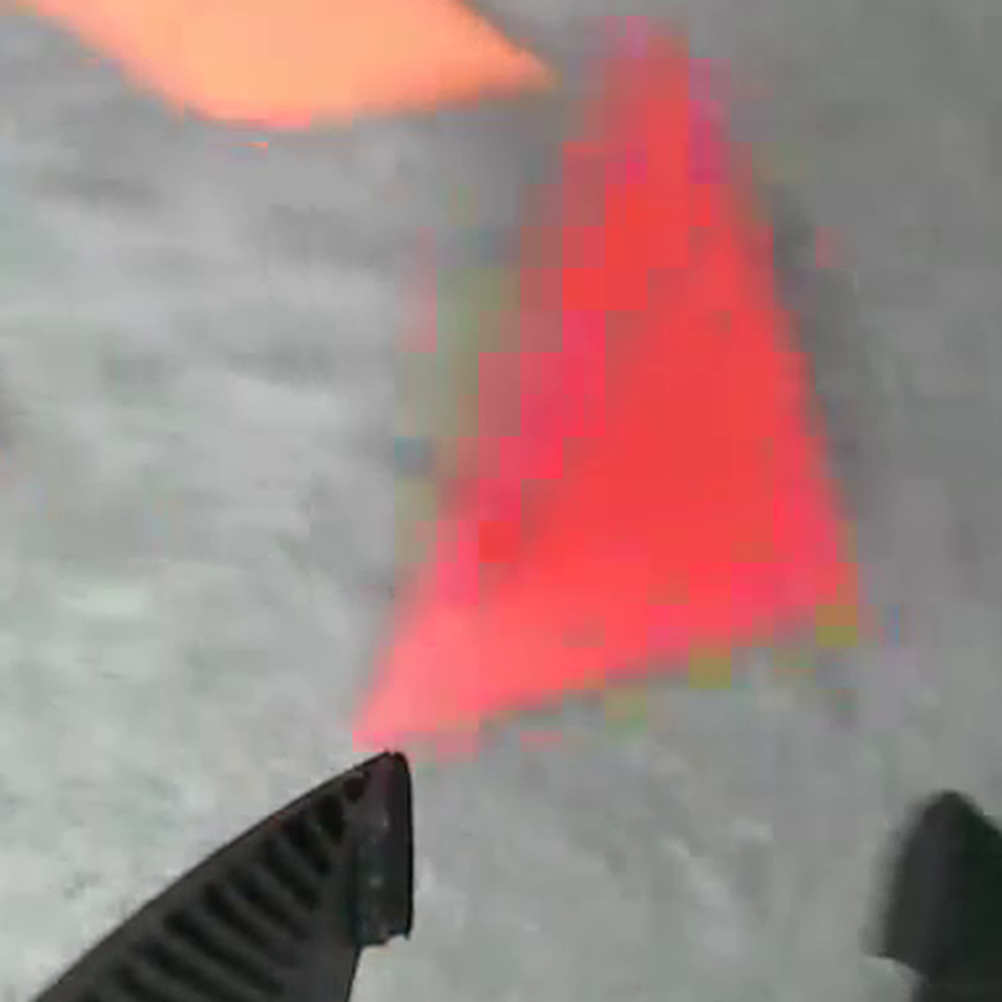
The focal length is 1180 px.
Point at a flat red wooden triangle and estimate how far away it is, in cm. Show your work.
Pixel: (650, 477)
Opposite edges: (480, 378), (835, 497)
Apparent span = √((835 − 480)² + (497 − 378)²) = 374 px
True span ≈ 4.8 cm
Depth = focal length × true span ÷ apparent span = 1180 × 4.8 ÷ 374 = 15.1 cm
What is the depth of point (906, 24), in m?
0.137
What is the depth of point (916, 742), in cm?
16.2
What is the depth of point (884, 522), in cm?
15.4
